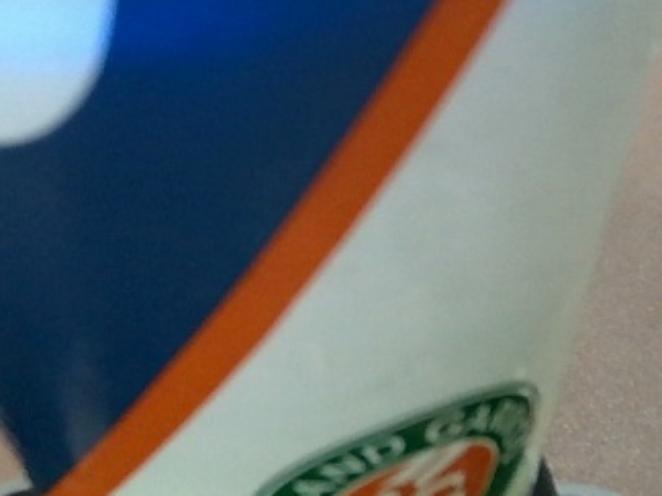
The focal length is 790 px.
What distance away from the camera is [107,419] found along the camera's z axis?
0.221ft

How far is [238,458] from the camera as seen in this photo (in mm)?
68

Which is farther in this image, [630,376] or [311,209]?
[630,376]

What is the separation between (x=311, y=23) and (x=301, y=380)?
0.028 meters

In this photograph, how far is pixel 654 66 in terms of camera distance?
0.286 metres

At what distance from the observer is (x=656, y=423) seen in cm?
19.8

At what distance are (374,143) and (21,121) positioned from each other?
0.022 m

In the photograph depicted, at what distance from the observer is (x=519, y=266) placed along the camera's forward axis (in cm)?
6.1

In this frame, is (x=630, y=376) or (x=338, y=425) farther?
(x=630, y=376)

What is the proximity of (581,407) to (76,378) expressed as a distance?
16.5cm

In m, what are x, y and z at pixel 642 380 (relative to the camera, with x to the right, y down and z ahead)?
(0.081, 0.034, 0.205)

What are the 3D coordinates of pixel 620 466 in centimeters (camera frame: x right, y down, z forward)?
(7.0, 5.2, 19.2)

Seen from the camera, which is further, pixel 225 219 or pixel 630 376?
pixel 630 376

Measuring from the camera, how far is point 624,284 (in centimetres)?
22.5

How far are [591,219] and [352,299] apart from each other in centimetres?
2.2

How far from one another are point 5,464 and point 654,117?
0.745 feet

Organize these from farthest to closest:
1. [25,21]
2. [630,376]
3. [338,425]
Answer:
[630,376] > [338,425] > [25,21]

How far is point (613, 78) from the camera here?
0.054 meters

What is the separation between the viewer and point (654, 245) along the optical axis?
233 millimetres

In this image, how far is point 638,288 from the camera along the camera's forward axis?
0.734 ft

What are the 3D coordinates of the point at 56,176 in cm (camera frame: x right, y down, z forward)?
(-1.7, -0.5, 5.0)

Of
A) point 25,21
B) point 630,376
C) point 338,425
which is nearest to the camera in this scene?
point 25,21
